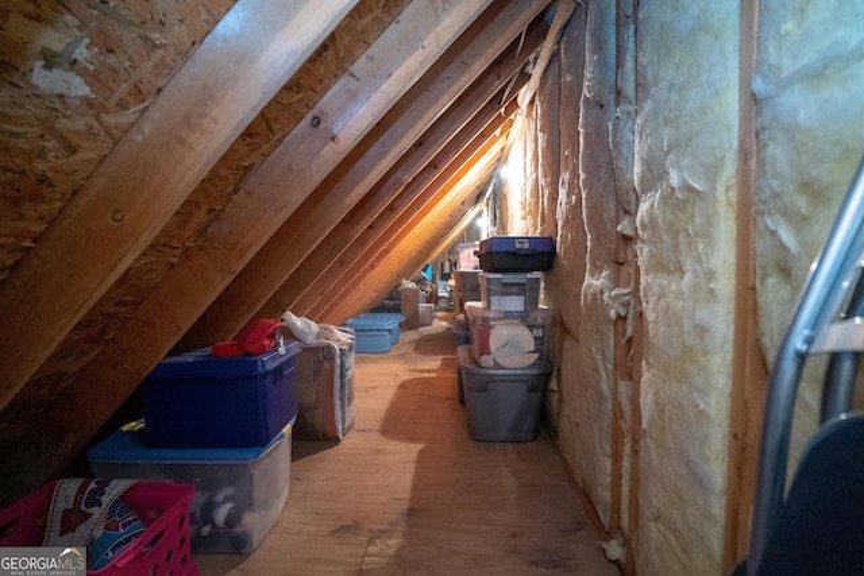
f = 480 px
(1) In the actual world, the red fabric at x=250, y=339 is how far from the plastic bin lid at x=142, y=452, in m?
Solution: 0.391 meters
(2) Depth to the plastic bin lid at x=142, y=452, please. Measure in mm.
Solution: 1260 millimeters
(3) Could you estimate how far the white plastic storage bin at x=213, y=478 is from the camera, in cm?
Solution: 125.8 centimeters
